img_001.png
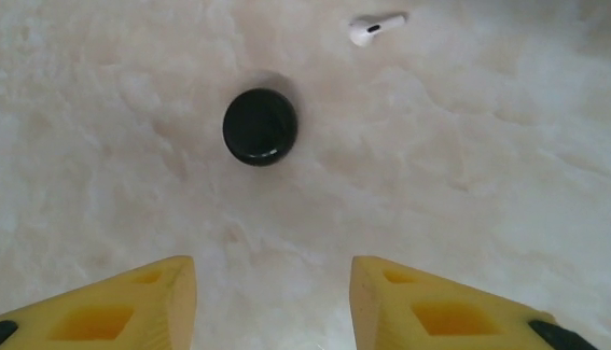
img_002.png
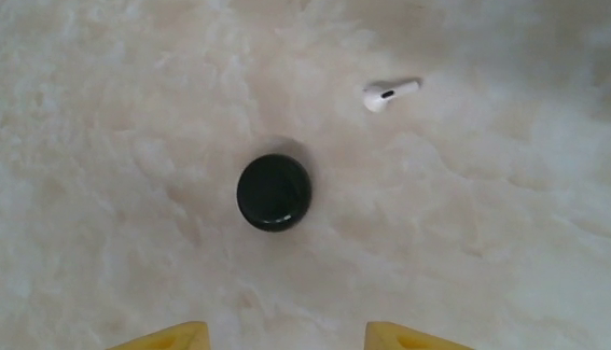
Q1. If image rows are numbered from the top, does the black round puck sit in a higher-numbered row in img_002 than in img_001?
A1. yes

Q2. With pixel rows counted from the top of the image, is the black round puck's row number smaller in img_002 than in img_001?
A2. no

